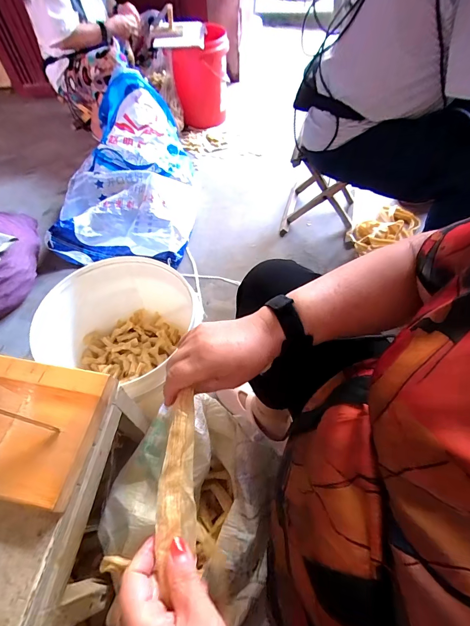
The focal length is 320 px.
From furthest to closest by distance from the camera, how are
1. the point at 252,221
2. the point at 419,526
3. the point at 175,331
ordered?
the point at 252,221
the point at 175,331
the point at 419,526

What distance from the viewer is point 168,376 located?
0.322 meters

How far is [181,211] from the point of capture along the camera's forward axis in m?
1.175

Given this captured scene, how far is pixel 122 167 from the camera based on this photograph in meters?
1.229

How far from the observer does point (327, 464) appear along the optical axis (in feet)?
0.920

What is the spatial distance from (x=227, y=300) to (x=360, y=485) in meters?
0.811

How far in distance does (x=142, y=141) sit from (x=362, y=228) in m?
0.893

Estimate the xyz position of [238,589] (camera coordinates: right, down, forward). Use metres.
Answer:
(0.005, 0.385, 0.443)

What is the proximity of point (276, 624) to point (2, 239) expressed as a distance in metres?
1.079

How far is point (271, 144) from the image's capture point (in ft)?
4.723

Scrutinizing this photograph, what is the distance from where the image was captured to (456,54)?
666mm

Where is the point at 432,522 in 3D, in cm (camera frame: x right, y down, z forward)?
(11.2, 11.9, 18.0)

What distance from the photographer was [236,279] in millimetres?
1096

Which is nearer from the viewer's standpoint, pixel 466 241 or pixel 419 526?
pixel 419 526

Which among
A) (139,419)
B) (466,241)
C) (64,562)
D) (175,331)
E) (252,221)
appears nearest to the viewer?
(466,241)

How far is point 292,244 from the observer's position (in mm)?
1190

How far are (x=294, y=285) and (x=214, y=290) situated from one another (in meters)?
0.591

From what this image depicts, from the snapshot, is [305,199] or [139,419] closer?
[139,419]

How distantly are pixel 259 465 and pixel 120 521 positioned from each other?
0.229 m

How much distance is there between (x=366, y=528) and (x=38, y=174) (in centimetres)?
179.3

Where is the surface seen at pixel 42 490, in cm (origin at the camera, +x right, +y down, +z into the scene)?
(-18.7, 17.3, 31.0)

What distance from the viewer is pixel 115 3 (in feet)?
4.835

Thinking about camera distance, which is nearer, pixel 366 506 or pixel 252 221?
pixel 366 506
